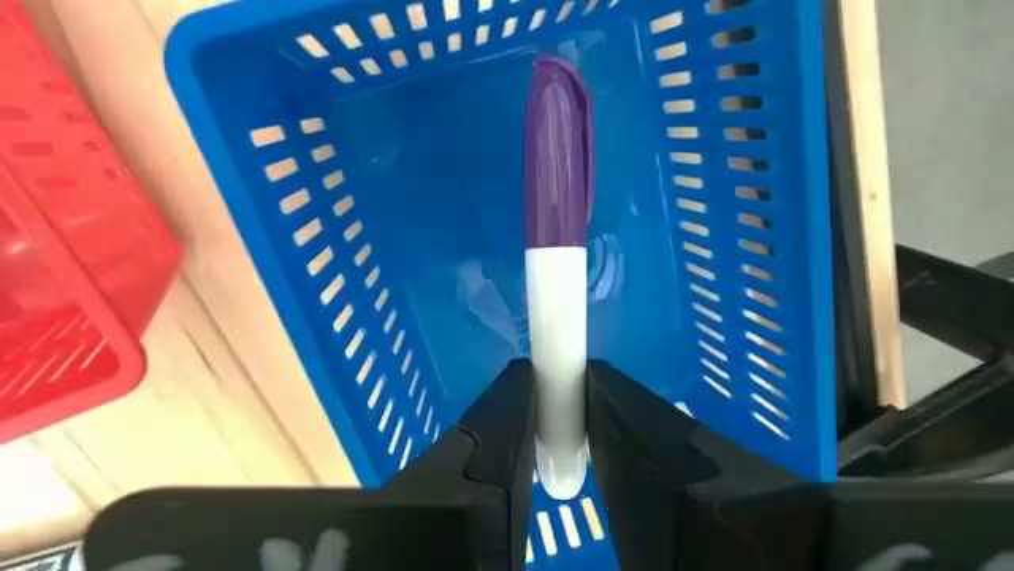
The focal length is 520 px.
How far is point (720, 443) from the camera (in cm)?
6.9
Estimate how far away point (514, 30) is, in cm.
12.8
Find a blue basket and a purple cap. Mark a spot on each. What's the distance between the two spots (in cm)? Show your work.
Blue basket: at (354, 95), depth ≈ 13.8 cm
Purple cap: at (558, 113), depth ≈ 9.0 cm
Offset in the image plane ≈ 5.4 cm
Depth offset = 13.8 − 9.0 = 4.8 cm
Straight-line distance = √(offset in the image plane² + depth offset²) = √(5.4² + 4.8²) = 7.2 cm
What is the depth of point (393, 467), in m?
0.127
